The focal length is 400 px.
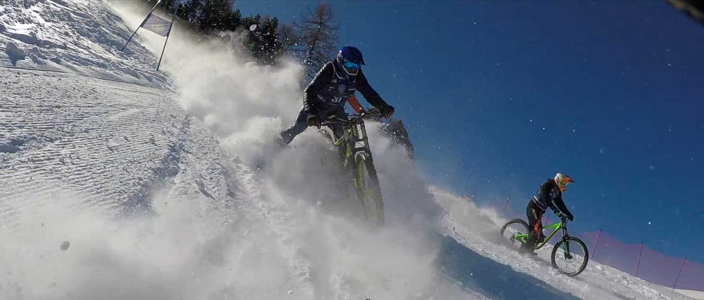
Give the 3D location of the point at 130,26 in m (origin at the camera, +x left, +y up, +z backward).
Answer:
(12.35, 6.88, -22.27)

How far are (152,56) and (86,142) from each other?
15.6 metres

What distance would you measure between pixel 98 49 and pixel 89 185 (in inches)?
433

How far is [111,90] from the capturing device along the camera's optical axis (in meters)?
8.19

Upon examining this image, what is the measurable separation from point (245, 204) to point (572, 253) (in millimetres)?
7471

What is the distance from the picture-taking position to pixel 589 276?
8984mm

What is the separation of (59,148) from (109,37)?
13726mm

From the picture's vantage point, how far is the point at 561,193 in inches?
377

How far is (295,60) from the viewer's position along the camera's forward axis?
30188mm

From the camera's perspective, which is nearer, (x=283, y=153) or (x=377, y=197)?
(x=377, y=197)

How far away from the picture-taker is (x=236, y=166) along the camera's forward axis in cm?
662

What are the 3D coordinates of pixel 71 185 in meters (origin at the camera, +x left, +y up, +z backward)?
(2.50, -0.32, -3.57)

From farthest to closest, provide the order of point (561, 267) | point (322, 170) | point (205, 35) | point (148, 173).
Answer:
point (205, 35)
point (561, 267)
point (322, 170)
point (148, 173)

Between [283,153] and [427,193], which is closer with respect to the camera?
[283,153]

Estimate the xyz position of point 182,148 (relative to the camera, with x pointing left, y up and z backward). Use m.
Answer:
(2.62, 0.03, -6.19)

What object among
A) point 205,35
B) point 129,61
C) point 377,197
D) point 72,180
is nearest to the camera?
point 72,180

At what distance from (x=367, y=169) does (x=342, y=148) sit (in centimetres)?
70

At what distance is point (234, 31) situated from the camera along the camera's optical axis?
37.5m

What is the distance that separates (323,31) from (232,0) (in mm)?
15190

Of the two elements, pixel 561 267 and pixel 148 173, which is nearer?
pixel 148 173

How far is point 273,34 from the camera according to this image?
37.2 meters

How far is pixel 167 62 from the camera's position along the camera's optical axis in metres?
19.3

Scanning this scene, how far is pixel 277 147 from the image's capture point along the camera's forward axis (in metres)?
7.57
